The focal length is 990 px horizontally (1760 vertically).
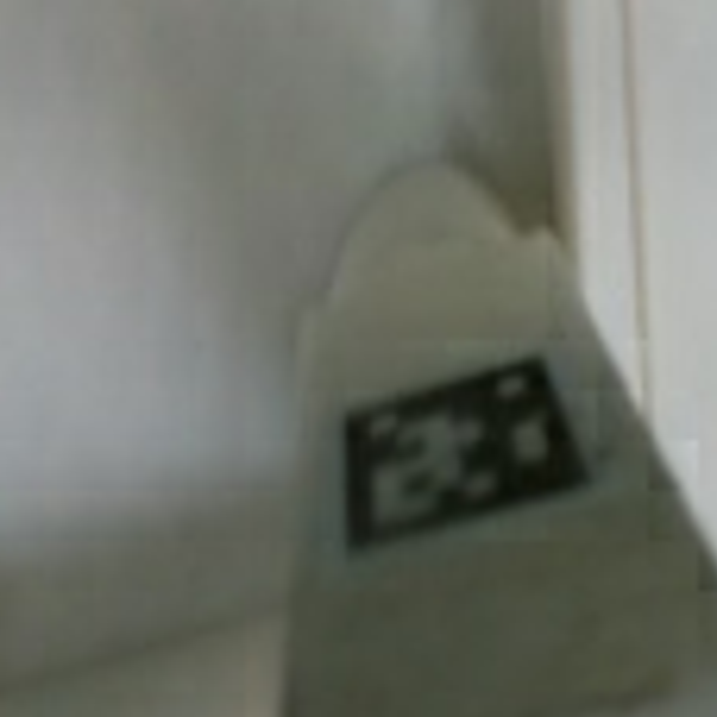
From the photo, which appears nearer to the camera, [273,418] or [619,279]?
[619,279]

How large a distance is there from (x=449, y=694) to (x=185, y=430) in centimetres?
9.0

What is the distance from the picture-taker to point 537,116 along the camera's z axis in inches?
5.63

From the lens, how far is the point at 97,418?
5.99 inches

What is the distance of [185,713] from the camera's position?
0.144m

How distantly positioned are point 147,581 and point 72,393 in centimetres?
2.0

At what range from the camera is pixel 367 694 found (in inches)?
2.75

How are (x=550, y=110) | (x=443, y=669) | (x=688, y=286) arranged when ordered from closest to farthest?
(x=443, y=669) → (x=688, y=286) → (x=550, y=110)

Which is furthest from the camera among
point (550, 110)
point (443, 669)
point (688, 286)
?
point (550, 110)

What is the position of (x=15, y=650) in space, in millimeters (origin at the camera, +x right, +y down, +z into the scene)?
(-52, 25, 159)

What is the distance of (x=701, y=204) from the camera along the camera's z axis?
0.389ft

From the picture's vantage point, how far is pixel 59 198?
0.483 ft

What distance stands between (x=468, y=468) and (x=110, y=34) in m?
0.085

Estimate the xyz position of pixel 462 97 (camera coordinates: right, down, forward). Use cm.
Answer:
(1.5, -2.1, 14.3)

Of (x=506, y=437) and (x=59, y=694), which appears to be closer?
(x=506, y=437)

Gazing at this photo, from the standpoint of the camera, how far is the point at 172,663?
0.502 ft

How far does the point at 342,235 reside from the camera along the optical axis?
14.6 centimetres

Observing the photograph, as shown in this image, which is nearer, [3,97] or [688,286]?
[688,286]

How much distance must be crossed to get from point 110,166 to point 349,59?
3.5 cm

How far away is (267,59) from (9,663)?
0.066 metres

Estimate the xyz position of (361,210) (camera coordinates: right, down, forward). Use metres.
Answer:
(0.000, -0.012, 0.146)

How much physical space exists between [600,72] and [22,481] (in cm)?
9.2

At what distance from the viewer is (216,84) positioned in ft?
0.471
